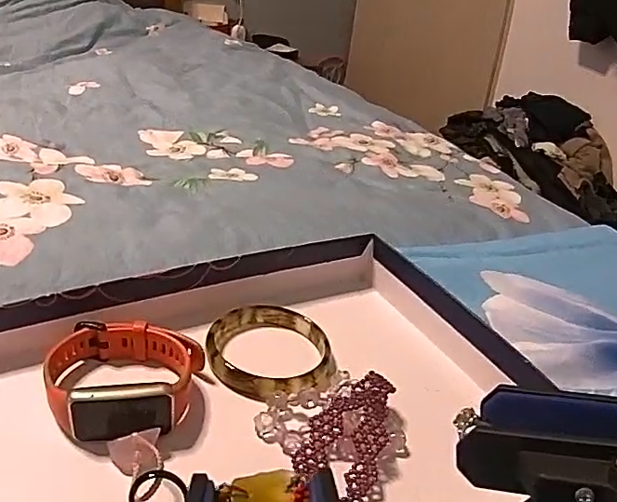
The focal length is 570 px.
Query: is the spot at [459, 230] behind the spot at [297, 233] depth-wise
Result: Yes.
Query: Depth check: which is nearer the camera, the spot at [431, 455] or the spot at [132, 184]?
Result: The spot at [431, 455].
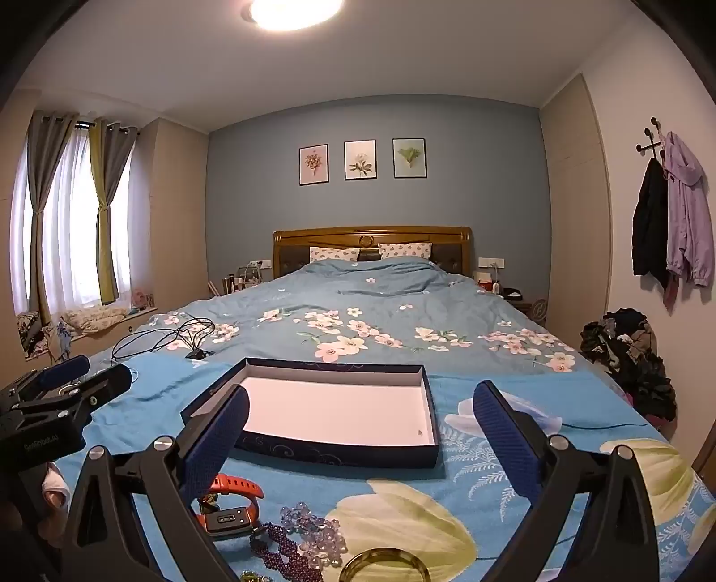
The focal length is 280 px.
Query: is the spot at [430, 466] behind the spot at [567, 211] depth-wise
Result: No.
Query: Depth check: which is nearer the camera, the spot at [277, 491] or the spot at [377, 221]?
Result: The spot at [277, 491].
